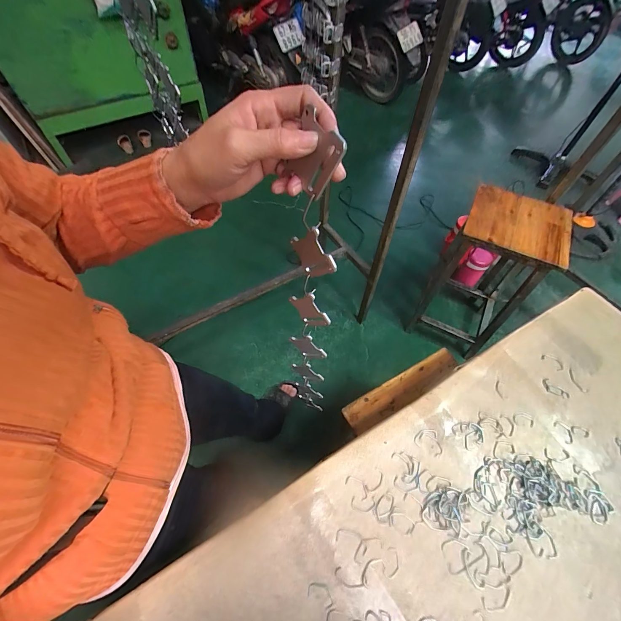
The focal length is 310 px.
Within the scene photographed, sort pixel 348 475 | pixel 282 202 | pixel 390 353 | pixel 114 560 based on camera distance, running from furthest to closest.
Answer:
pixel 282 202 > pixel 390 353 > pixel 348 475 > pixel 114 560

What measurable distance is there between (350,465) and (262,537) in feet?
0.47

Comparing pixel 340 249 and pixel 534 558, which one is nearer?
pixel 534 558

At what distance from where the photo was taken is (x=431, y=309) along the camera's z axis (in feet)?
5.65

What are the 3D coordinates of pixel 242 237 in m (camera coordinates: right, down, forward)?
(-0.397, -0.424, 1.785)

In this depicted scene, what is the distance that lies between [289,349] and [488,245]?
0.90m

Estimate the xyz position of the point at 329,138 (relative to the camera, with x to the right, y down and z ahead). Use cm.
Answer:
(1.3, -11.5, 20.5)

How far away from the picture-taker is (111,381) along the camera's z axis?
27.3 cm

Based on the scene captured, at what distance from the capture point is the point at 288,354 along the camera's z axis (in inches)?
55.90

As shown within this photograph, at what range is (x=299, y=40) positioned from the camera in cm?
204.6

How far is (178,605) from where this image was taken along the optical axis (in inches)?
13.65

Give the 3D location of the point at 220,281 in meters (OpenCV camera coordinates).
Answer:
(-0.503, -0.162, 1.720)

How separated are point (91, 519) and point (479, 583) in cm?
43.5

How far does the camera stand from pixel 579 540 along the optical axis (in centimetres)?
39.0

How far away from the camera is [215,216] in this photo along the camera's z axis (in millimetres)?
292

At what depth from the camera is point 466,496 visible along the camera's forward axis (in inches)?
16.25

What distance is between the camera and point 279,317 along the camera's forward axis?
5.046 feet

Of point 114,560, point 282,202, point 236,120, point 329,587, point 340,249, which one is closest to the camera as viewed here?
point 236,120

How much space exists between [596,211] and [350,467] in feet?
8.96

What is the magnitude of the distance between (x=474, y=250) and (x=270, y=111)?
64.26 inches

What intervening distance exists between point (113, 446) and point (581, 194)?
2.13 metres

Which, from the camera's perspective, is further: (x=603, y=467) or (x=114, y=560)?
(x=603, y=467)

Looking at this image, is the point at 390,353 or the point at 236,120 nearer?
the point at 236,120
